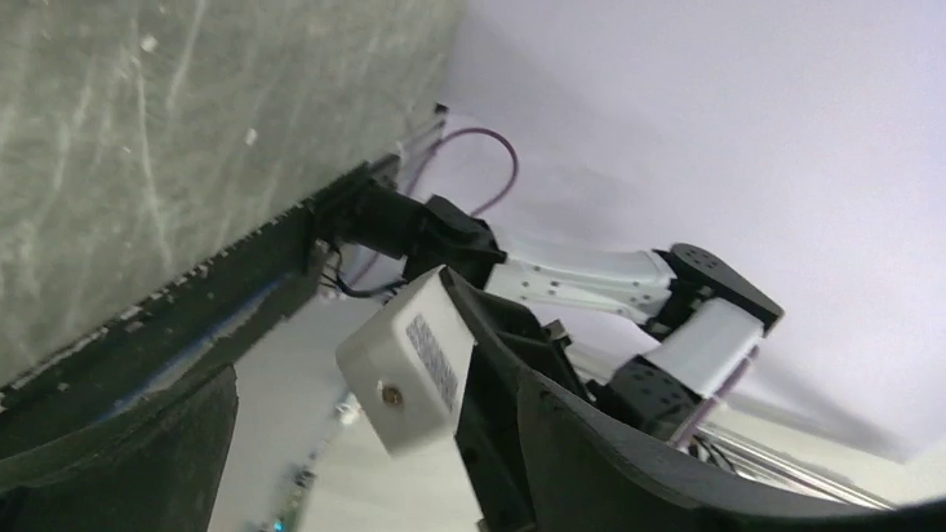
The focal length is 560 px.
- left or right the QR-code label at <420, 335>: right
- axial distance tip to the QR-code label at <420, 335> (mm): 15
